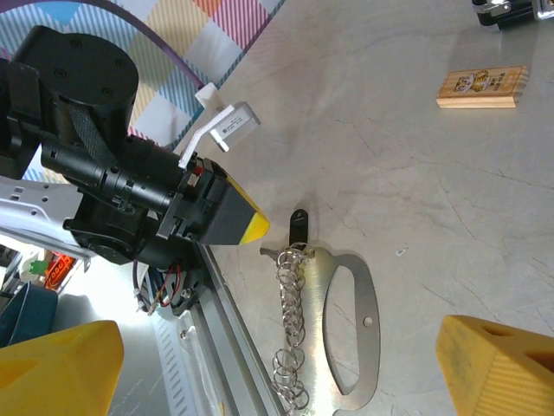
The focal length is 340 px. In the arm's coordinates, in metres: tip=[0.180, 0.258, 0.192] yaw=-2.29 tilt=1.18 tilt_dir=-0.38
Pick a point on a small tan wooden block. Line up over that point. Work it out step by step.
Small tan wooden block: pixel (491, 87)
Where the gripper would land: (463, 394)
Error right in the image ≈ 0.089 m
Error up in the image ≈ 0.207 m
Image right, in the arm's axes = (cos(yaw), sin(yaw)) = (cos(-2.29), sin(-2.29)) = (-0.659, -0.752)
Image up, in the arm's axes = (-sin(yaw), cos(yaw)) = (0.752, -0.659)
Move = error right × image right + error up × image up = 0.089 × (-0.659, -0.752) + 0.207 × (0.752, -0.659) = (0.097, -0.203) m
New position = tip + move = (0.180, 0.258) + (0.097, -0.203) = (0.277, 0.055) m
Length of the move = √(0.097² + (-0.203)²) = 0.225 m
Lined up before the move (within 0.02 m)? 0.225 ≥ 0.02, so no
